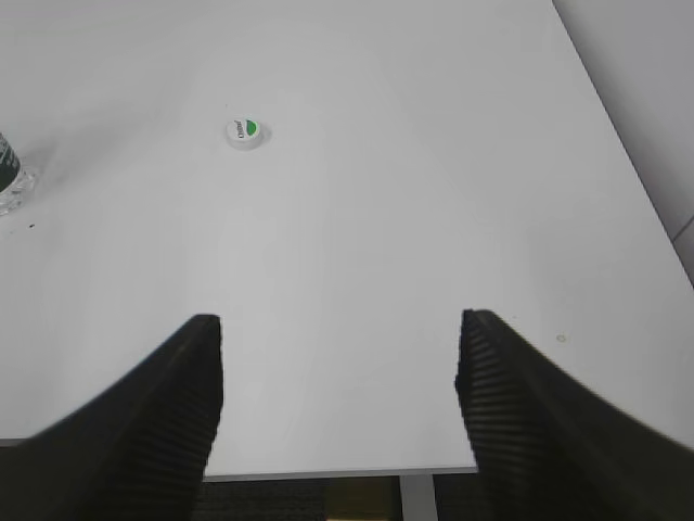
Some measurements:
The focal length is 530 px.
measured fingertip distance to the white cap (centimeters) = 39.9
left/right shift for the bottle (centimeters) = left by 25.4
